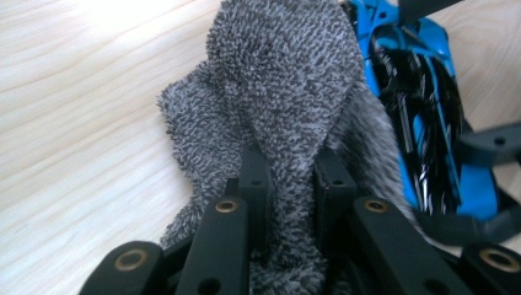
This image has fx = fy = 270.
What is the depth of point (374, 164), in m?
0.084
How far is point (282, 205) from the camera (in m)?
0.079
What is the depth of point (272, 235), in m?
0.079
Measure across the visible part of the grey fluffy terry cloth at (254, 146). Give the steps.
Actual size ≈ 7.8 cm
Edge pixels: (174, 148), (394, 144)
Size in pixels = √((394 - 174)² + (148 - 144)²) = 220 px
